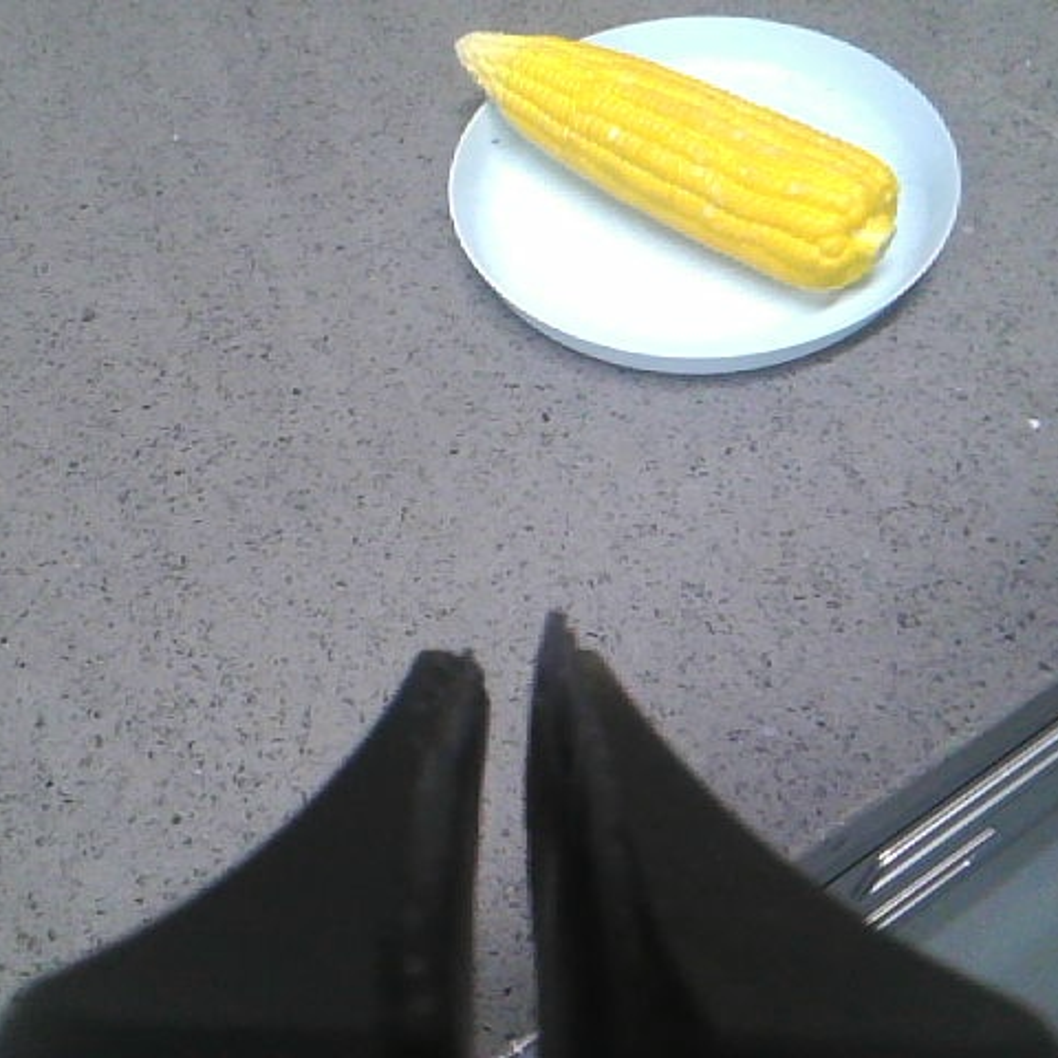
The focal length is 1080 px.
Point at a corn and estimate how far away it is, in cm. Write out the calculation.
Location: (765, 188)
Endpoints: (643, 211), (699, 81)
Size in the image = sqrt((699 - 643)^2 + (211 - 81)^2) = 142 px
Real size: about 4.7 cm
Distance from the camera = focal length * real size / size in the image = 1080 * 4.7 / 142 = 35.7 cm
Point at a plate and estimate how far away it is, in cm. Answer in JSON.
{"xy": [594, 274], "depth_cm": 39.3}
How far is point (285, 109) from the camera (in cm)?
47.3
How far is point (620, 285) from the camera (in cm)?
38.8
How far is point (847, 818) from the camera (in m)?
0.281
